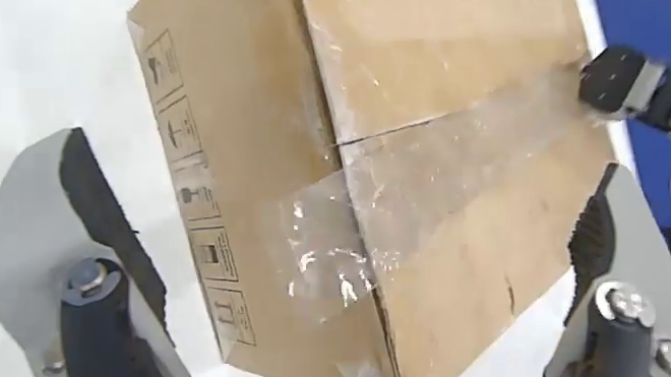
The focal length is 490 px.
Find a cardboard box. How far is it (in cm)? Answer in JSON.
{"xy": [386, 156], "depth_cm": 21.8}
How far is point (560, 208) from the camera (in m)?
0.325
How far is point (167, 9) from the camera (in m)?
0.271
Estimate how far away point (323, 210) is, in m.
0.205
